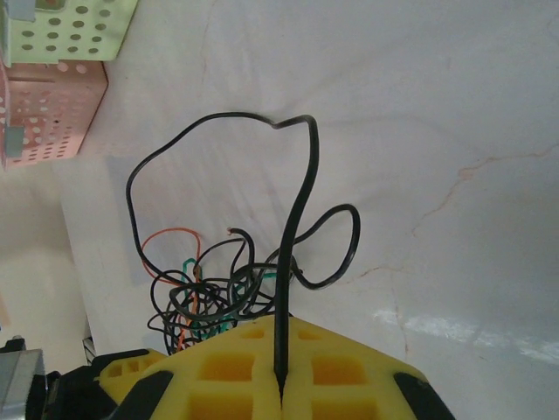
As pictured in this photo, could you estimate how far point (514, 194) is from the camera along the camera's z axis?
0.338 feet

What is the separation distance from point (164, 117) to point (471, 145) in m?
0.22

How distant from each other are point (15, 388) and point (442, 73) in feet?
0.79

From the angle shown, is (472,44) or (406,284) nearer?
(472,44)

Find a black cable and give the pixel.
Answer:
[280, 324]

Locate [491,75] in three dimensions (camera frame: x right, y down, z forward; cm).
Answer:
(6.4, -4.0, 10.2)

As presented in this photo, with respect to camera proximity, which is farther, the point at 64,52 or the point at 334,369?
the point at 64,52

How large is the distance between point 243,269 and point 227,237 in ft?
0.11

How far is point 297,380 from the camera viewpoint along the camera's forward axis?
0.06m

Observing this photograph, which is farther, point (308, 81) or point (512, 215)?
point (308, 81)

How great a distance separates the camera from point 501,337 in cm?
11.3

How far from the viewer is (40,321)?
0.69m

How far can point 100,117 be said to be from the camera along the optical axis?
0.37 metres

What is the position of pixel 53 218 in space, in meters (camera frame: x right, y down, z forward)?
(-0.466, 0.017, 0.708)

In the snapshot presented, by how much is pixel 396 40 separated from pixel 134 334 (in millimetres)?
441

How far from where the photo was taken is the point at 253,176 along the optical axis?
195 mm

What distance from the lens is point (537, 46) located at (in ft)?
0.30

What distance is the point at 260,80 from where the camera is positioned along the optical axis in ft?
0.58
